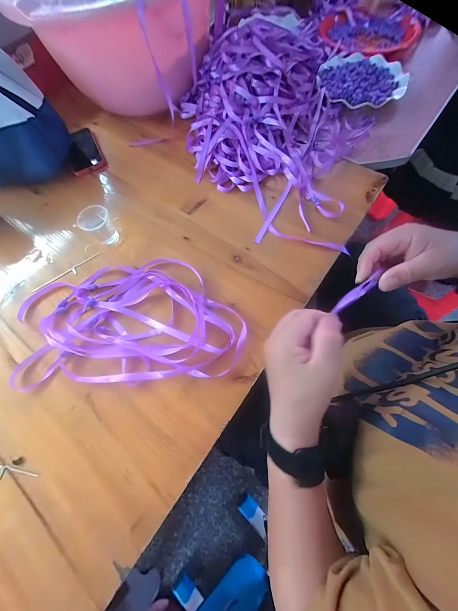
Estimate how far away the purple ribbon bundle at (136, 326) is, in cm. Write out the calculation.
Endpoints: (13, 370), (241, 356)
Physical size ≈ 34.2 cm
Size in the image = sqrt((241 - 13)^2 + (370 - 356)^2) = 228 px
Focal length ≈ 240 px
Depth = focal length * physical size / size in the image = 240 * 34.2 / 228 = 36.0 cm
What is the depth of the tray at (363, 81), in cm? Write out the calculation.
Endpoints: (316, 80), (408, 80)
Physical size ≈ 19.6 cm
Size in the image = 408 - 316 = 92 px
Depth = focal length * physical size / size in the image = 240 * 19.6 / 92 = 51.1 cm
